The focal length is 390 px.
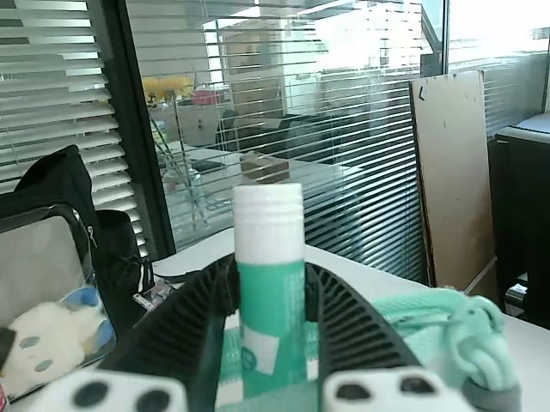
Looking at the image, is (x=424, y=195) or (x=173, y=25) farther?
(x=424, y=195)

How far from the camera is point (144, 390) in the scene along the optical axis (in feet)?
0.239

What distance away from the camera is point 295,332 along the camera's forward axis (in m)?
0.123

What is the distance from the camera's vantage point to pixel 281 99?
803 millimetres

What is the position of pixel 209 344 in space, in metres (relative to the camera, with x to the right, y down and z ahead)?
(-0.018, 0.033, 0.093)

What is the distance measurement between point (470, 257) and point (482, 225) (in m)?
0.118

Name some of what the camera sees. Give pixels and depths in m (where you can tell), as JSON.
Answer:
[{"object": "glue stick", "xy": [268, 233], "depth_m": 0.122}, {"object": "mint-green cord", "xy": [455, 330]}]

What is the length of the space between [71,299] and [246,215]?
14.66 inches

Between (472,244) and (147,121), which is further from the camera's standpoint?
(472,244)

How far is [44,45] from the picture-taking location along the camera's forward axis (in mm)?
533

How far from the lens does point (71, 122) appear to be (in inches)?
22.56

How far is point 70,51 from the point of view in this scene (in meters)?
0.555

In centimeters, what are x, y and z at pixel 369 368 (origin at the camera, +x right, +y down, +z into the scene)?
(1.8, 3.4, 8.2)

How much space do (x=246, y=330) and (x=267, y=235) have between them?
0.104 feet

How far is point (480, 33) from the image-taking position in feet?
3.687

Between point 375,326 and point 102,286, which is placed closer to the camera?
point 375,326

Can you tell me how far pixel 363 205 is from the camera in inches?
39.84

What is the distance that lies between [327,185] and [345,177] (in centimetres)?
5.9
